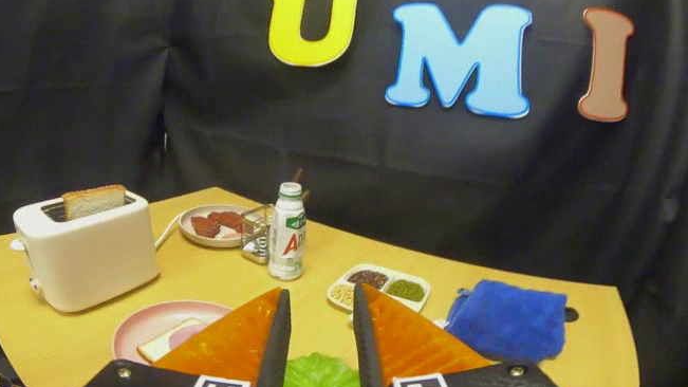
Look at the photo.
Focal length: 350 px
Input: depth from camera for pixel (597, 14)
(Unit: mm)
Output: approx. 373 millimetres
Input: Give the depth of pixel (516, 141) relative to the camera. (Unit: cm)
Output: approx. 50.9 centimetres
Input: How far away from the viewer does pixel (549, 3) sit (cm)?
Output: approx. 41.2 centimetres
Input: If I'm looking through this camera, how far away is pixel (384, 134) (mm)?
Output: approx. 612 millimetres
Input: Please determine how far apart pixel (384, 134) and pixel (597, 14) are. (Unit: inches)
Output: approx. 18.4 inches
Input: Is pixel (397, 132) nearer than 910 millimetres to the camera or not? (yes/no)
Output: yes
